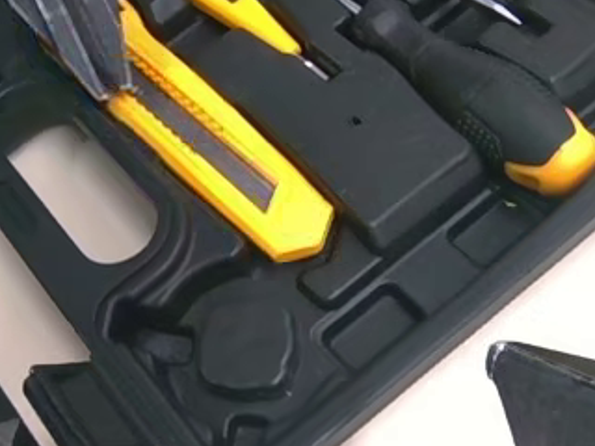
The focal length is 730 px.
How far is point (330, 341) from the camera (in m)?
0.205
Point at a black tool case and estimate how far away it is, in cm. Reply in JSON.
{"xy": [237, 361], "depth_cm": 20.0}
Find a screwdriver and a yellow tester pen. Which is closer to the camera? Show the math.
Screwdriver: pixel (497, 104), depth ≈ 20.3 cm
Yellow tester pen: pixel (207, 144), depth ≈ 23.1 cm
Comparison: 20.3 < 23.1
Closer to the camera: screwdriver
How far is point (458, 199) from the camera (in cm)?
20.9
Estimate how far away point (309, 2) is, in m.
0.245
